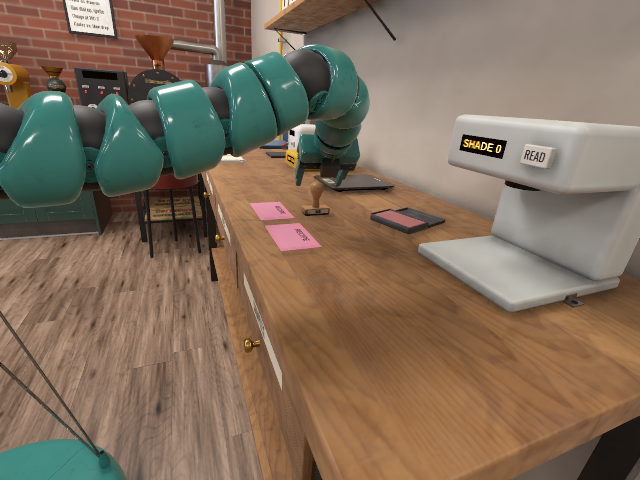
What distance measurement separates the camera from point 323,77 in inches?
15.25

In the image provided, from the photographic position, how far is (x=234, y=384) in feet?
4.693

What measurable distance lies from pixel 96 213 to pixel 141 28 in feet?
5.336

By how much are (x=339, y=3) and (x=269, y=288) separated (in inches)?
49.40

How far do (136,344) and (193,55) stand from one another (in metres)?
2.637

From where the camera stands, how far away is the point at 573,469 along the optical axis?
70.3 cm

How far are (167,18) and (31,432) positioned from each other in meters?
3.119

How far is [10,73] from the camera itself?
2.356m

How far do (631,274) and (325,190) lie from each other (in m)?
0.700

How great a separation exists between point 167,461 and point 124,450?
163mm

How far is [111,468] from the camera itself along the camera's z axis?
908 mm

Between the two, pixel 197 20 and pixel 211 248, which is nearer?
pixel 211 248

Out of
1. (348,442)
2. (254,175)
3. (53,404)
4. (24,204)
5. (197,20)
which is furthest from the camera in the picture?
(197,20)

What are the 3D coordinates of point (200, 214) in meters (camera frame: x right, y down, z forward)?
(-1.029, -0.220, 2.840)

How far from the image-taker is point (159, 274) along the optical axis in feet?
7.361

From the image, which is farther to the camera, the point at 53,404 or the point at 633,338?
the point at 53,404

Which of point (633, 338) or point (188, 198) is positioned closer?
point (633, 338)

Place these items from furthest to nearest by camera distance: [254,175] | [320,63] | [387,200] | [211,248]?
[211,248] > [254,175] > [387,200] > [320,63]

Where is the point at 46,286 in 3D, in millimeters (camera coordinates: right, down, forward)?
(-1680, 286, 2025)

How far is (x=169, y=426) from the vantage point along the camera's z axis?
4.042ft

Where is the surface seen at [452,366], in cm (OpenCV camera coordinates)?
(13.7, 13.1, 34.2)

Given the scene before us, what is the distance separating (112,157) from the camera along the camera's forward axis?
296 millimetres

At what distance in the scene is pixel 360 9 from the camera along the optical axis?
4.328 ft
